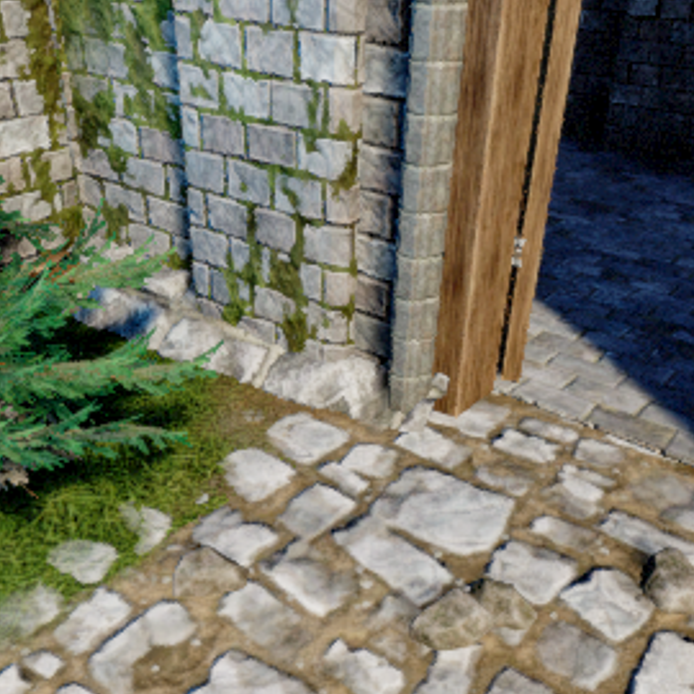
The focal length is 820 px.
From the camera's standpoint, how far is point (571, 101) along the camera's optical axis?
866 cm

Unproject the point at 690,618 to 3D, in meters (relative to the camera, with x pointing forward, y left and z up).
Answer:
(2.67, -1.15, -0.91)

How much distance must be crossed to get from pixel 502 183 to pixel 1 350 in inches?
79.5

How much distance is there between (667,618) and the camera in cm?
267

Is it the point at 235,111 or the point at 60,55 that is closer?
the point at 235,111

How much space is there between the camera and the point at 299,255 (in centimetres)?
378

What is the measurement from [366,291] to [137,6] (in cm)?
182

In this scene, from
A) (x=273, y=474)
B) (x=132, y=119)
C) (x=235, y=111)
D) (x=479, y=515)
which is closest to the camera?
(x=479, y=515)

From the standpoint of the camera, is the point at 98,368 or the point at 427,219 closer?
the point at 98,368

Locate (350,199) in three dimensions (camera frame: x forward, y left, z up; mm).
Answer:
(3553, -16, 602)

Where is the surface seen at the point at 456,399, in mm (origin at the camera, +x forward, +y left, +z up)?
(3736, -496, -256)

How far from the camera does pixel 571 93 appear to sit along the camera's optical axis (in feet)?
28.3

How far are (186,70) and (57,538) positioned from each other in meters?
2.12

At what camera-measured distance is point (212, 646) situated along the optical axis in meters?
2.68

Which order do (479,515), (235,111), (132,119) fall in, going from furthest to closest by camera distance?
1. (132,119)
2. (235,111)
3. (479,515)

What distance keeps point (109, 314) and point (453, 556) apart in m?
2.53

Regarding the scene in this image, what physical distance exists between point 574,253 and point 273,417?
9.40 ft

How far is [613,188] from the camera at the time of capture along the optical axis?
7109 mm

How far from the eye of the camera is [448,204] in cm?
343

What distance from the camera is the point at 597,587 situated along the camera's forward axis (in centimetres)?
279

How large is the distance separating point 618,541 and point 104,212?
135 inches

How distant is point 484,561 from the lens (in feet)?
9.56

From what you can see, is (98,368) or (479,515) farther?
(479,515)
